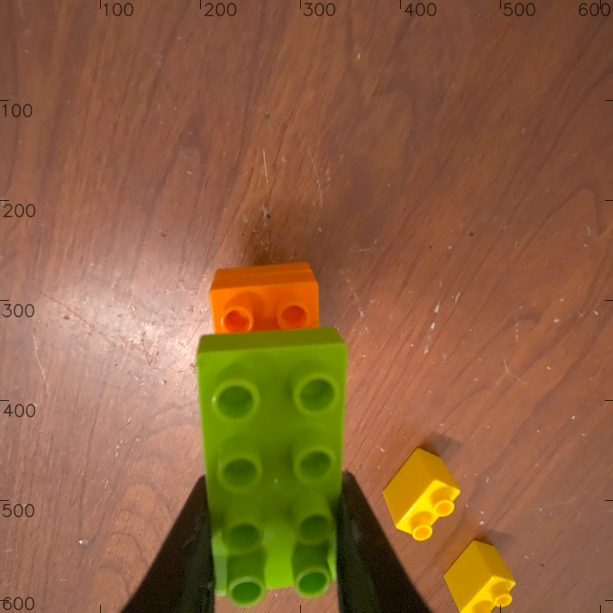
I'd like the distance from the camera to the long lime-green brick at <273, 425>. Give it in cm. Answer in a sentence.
The camera depth at the long lime-green brick at <273, 425> is 8 cm.
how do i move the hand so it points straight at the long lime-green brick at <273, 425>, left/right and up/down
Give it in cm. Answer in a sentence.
The horizontal and vertical correction to target the long lime-green brick at <273, 425> is 0 cm to the left and 3 cm up.
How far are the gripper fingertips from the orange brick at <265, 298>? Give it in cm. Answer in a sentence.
From the end effector fingertips to the orange brick at <265, 298> it is 5 cm.
